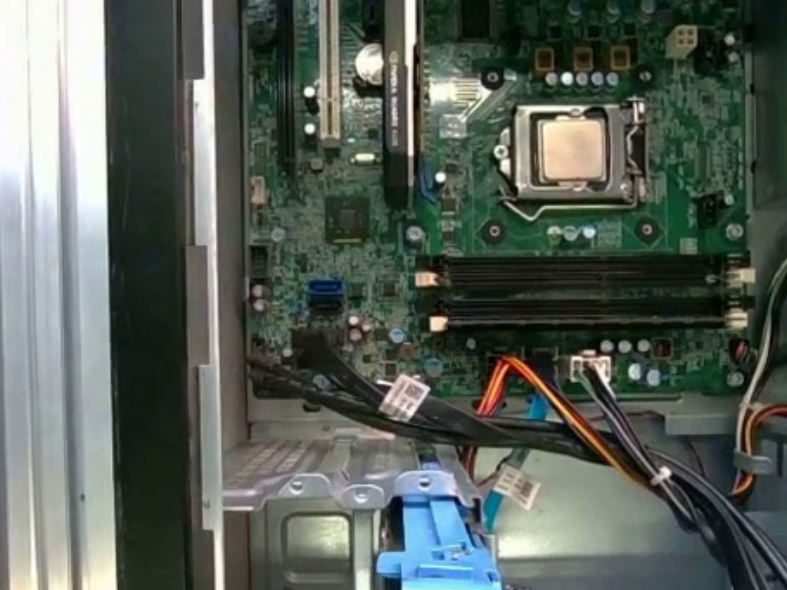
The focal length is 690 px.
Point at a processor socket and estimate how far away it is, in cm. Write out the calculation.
Pixel: (568, 156)
Endpoints: (495, 153), (646, 153)
Apparent span = 646 − 495 = 151 px
Physical span ≈ 7.3 cm
Depth = focal length × physical span / apparent span = 690 × 7.3 / 151 = 33.4 cm
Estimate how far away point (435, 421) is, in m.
0.270
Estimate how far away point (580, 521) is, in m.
0.354
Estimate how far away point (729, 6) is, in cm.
33.1
